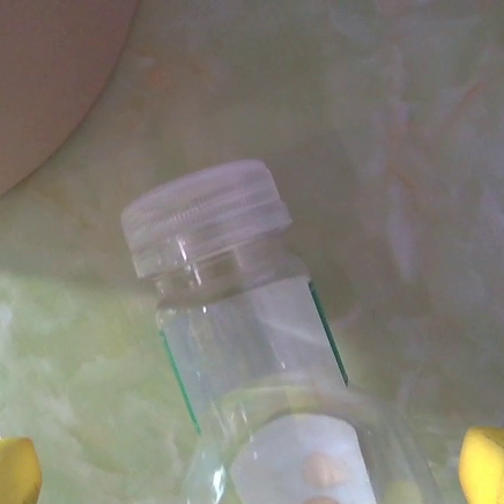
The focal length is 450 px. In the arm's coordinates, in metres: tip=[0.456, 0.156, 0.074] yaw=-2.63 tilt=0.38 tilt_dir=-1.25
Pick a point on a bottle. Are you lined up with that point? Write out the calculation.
Bottle: pixel (308, 467)
Going straight down, the gripper lands at: (245, 439)
Gap right in the image ≈ 0.013 m
Gap up in the image ≈ -0.005 m
Image right, in the arm's axes = (cos(yaw), sin(yaw)) = (cos(-2.63), sin(-2.63)) = (-0.872, -0.490)
Image up, in the arm's axes = (-sin(yaw), cos(yaw)) = (0.490, -0.872)
Move = gap right × image right + gap up × image up = 0.013 × (-0.872, -0.490) + (-0.005) × (0.490, -0.872) = (-0.014, -0.002) m
Target = tip + move = (0.456, 0.156) + (-0.014, -0.002) = (0.442, 0.154) m
Length of the move = √((-0.014)² + (-0.002)²) = 0.014 m
Lined up (within 0.02 m)? 0.014 < 0.02, so yes
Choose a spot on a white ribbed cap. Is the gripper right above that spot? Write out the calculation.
White ribbed cap: pixel (209, 210)
Going straight down, the gripper lands at: (245, 439)
Gap right in the image ≈ -0.007 m
Gap up in the image ≈ 0.051 m
Image right, in the arm's axes = (cos(yaw), sin(yaw)) = (cos(-2.63), sin(-2.63)) = (-0.872, -0.490)
Image up, in the arm's axes = (-sin(yaw), cos(yaw)) = (0.490, -0.872)
Move = gap right × image right + gap up × image up = -0.007 × (-0.872, -0.490) + 0.051 × (0.490, -0.872) = (0.031, -0.041) m
Target = tip + move = (0.456, 0.156) + (0.031, -0.041) = (0.487, 0.115) m
Length of the move = √(0.031² + (-0.041)²) = 0.051 m
Lined up (within 0.02 m)? 0.051 ≥ 0.02, so no
